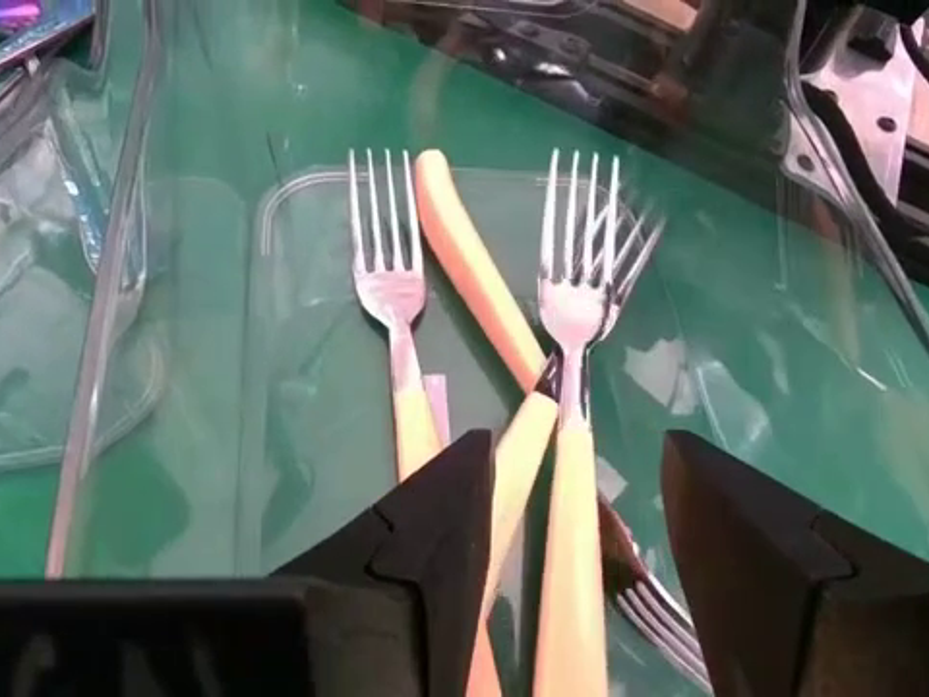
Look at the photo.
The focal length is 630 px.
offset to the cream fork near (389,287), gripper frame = Left: 5 centimetres; up: 0 centimetres; forward: 11 centimetres.
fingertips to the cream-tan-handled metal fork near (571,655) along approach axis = 1 centimetre.
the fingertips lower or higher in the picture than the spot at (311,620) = Higher.
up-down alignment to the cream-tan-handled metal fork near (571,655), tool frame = Down: 6 centimetres.
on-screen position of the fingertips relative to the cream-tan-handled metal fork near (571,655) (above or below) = Above.
